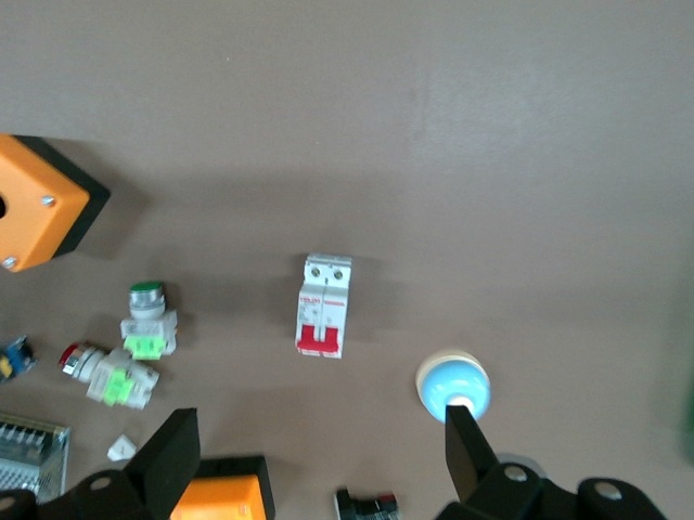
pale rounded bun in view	no
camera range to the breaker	12.3in
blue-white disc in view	yes
